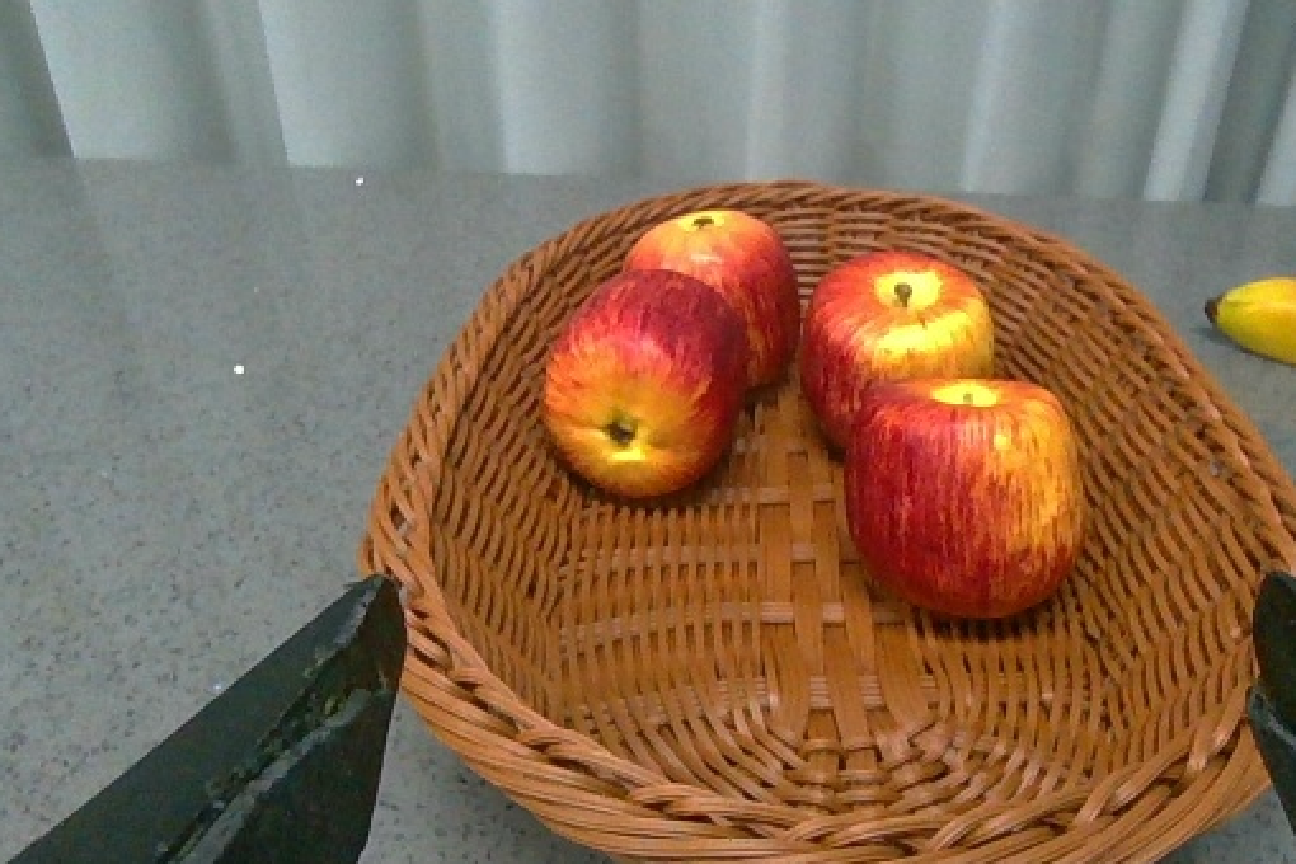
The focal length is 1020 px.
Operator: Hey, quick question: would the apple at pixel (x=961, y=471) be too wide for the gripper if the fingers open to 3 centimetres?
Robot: yes
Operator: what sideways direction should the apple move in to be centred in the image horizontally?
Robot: left
